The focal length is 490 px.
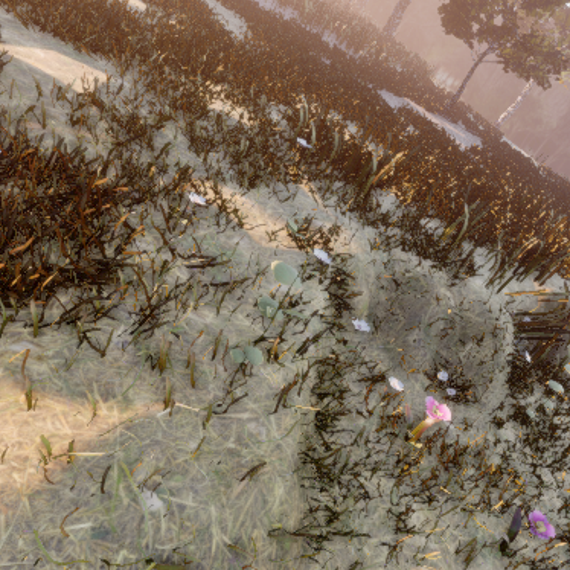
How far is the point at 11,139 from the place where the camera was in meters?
5.89

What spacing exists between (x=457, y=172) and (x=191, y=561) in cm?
1454

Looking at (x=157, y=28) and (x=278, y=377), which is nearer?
(x=278, y=377)

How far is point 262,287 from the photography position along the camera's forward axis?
5.71 meters

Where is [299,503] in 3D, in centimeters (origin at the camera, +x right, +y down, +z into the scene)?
(14, 200, 427)

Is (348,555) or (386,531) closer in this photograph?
(348,555)

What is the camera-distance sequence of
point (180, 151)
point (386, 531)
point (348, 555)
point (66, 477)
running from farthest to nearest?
1. point (180, 151)
2. point (386, 531)
3. point (348, 555)
4. point (66, 477)

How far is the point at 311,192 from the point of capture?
27.3 feet

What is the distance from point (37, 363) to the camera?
365cm

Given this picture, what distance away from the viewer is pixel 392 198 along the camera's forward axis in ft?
35.1

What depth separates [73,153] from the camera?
20.4 feet

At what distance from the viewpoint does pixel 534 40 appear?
73.4 ft

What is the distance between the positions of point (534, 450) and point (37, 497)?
267 inches

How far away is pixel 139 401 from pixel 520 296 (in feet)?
28.9

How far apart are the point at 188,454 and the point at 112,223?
9.45ft

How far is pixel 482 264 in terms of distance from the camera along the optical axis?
397 inches

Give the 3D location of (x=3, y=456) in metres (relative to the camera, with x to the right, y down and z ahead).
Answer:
(-1.59, 1.00, 2.93)

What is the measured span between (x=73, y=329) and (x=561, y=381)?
31.3 feet

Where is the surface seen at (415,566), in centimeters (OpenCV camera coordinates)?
(137, 296, 469)

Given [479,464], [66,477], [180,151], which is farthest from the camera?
[180,151]

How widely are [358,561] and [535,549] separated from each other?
9.08ft

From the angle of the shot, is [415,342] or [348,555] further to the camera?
[415,342]

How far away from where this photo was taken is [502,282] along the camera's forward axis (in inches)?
385
